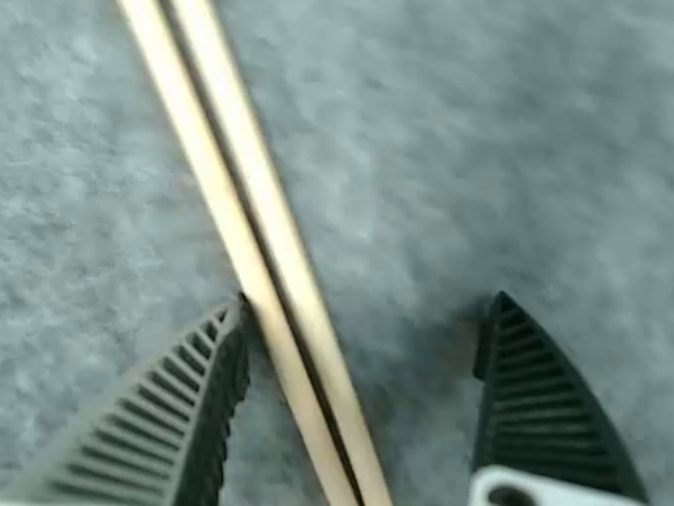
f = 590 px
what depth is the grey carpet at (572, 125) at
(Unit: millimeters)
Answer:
about 105mm
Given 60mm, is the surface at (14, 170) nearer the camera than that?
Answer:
no
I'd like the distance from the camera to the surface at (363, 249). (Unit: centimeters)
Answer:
about 11.0cm
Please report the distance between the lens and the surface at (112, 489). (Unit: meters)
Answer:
about 0.077m
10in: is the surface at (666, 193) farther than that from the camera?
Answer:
no
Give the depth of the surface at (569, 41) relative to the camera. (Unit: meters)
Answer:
about 0.101m
